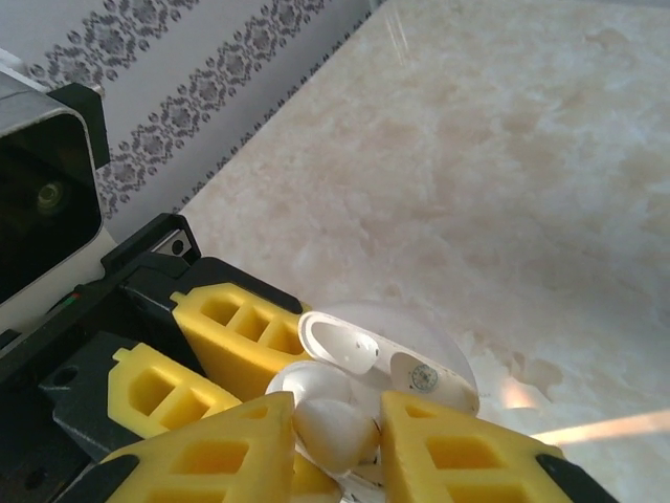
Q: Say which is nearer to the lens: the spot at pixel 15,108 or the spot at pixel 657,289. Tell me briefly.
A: The spot at pixel 15,108 is in front.
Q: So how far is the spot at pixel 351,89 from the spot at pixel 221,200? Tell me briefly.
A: Best guess: 9.9 inches.
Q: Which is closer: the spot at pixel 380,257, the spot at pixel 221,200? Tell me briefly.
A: That would be the spot at pixel 380,257.
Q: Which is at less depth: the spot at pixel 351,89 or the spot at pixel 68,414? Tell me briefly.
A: The spot at pixel 68,414, by the look of it.
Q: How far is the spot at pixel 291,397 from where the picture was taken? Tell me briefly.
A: About 3.4 inches.
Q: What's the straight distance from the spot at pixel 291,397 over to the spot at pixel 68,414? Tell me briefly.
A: Just about 2.2 inches.
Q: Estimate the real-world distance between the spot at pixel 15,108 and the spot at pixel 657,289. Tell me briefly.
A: About 16.0 inches, straight-line.
